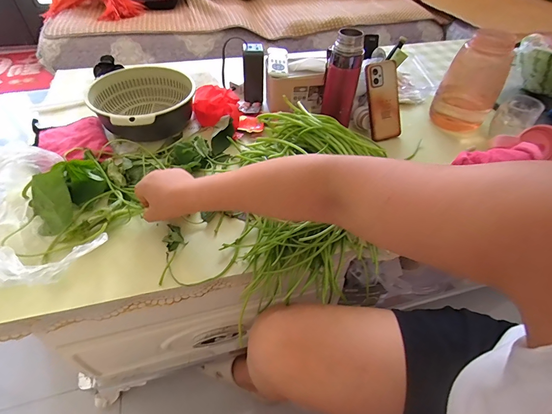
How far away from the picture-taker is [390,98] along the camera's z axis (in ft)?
2.263

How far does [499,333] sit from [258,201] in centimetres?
38.5

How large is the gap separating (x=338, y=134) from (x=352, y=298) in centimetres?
38.5

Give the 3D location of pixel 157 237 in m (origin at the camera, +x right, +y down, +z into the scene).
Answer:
(-0.192, 0.049, 0.509)

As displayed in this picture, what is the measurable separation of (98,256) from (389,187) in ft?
1.412

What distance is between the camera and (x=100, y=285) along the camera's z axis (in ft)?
1.470

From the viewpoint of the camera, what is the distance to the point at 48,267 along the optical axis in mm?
381

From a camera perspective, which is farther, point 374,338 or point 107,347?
point 107,347

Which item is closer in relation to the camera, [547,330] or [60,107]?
[547,330]

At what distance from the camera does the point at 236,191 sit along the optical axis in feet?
1.357

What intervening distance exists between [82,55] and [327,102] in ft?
3.664

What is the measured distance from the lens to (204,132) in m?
0.694

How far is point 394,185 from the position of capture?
307mm

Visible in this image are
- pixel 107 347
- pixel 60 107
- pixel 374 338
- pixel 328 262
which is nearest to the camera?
pixel 374 338

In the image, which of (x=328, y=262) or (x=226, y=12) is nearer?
(x=328, y=262)

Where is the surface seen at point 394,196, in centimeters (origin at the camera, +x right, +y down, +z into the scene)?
(11.4, -1.1, 30.0)

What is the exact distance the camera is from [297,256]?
1.540ft

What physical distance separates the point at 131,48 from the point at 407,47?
3.431 feet

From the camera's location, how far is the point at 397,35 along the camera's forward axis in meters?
1.528

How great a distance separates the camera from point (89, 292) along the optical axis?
0.439 m

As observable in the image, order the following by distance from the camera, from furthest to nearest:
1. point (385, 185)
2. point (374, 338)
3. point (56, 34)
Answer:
point (56, 34) > point (374, 338) > point (385, 185)

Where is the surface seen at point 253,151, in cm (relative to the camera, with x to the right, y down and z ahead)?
(-4.2, -10.5, 58.7)

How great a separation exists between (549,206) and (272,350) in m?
0.332
